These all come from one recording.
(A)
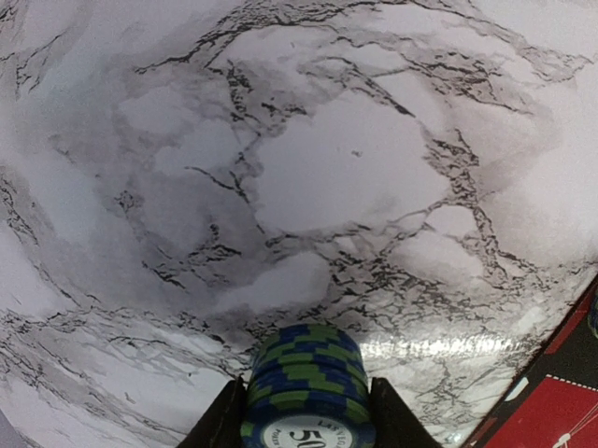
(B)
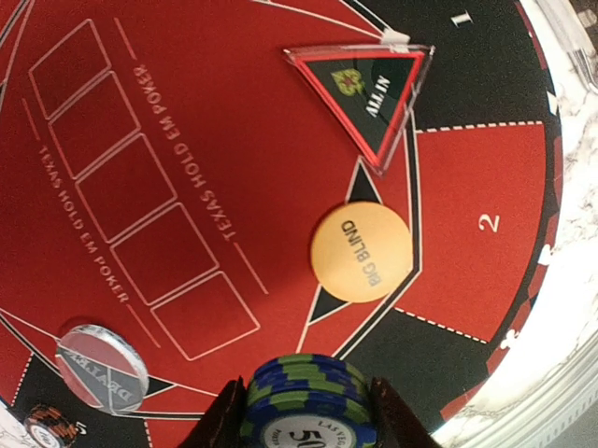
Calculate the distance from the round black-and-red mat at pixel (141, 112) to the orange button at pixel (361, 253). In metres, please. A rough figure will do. 0.12 m
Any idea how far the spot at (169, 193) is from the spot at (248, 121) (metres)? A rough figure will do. 0.05 m
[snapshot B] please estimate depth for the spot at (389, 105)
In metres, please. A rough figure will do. 0.13 m
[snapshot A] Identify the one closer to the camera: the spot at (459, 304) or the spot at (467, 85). The spot at (467, 85)
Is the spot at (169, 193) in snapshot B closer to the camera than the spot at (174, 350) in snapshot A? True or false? False
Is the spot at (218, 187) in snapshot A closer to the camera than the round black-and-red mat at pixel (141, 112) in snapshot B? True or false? True
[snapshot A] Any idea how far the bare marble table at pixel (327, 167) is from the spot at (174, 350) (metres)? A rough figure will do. 0.09 m
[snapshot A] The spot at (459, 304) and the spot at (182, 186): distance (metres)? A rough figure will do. 0.10 m
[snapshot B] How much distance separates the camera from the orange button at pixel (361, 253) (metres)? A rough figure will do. 0.14 m
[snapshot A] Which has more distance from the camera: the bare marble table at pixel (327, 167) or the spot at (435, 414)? The spot at (435, 414)
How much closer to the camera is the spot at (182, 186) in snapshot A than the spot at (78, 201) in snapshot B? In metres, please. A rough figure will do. 0.04 m
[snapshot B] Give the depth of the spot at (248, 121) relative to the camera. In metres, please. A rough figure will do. 0.13 m
